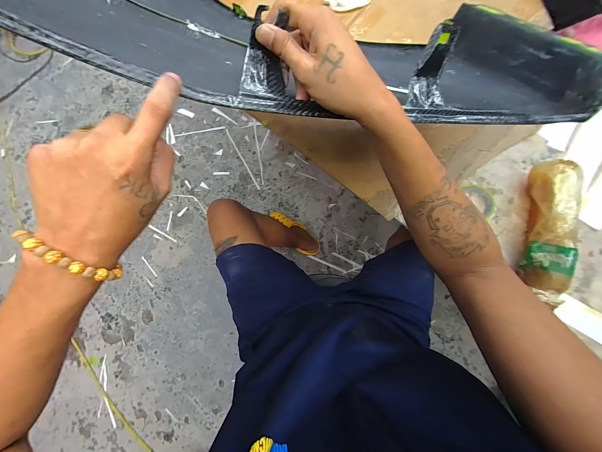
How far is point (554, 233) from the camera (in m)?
0.477
